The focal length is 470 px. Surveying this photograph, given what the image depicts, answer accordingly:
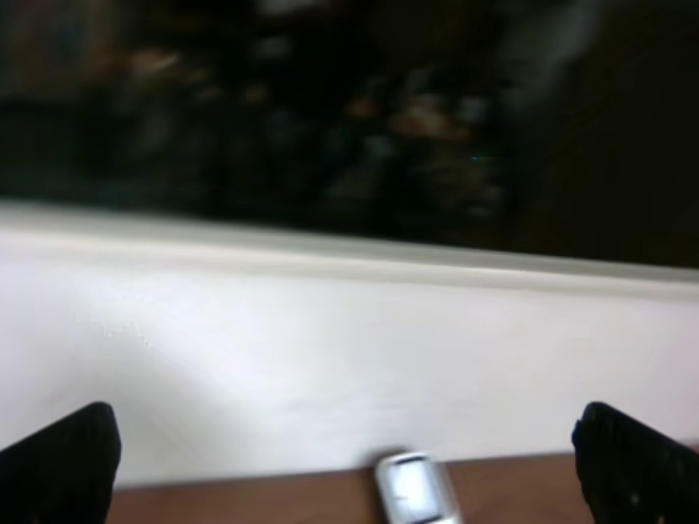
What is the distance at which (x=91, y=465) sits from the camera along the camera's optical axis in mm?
86

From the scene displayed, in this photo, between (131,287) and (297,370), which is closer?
(131,287)

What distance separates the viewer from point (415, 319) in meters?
0.587

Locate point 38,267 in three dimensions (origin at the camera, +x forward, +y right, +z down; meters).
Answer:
(0.446, -0.299, 0.005)

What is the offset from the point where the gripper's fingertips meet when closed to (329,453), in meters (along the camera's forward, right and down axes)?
(0.598, -0.027, 0.248)

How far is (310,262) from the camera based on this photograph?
51.5cm

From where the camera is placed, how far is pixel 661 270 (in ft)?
2.336

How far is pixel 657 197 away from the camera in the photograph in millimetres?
753

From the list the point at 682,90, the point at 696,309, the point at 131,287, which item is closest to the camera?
the point at 131,287

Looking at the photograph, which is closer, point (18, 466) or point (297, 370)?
point (18, 466)

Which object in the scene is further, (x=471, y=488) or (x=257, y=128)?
(x=471, y=488)

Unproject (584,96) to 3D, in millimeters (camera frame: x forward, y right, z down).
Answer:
(629, 312, -219)

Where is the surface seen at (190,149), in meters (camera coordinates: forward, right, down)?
(0.508, -0.173, -0.122)

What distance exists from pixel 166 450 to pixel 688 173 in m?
0.874

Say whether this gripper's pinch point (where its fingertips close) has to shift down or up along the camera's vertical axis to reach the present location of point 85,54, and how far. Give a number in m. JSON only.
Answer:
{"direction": "up", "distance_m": 0.232}

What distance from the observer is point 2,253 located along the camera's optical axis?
1.424 ft

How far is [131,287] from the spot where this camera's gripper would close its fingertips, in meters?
0.439

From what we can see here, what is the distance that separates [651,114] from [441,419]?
536mm

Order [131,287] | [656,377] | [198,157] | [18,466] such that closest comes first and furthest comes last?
[18,466] < [131,287] < [198,157] < [656,377]

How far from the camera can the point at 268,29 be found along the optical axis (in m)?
0.485

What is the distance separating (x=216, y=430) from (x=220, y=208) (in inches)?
11.34

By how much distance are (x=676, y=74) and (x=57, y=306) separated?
0.827 m

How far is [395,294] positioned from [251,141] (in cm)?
24.0

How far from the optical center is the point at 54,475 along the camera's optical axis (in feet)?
0.252

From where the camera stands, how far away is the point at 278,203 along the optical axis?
56.8 centimetres

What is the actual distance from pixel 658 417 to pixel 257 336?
78.2 cm

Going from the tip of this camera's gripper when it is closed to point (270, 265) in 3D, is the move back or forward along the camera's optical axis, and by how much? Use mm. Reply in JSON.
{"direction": "forward", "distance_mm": 408}
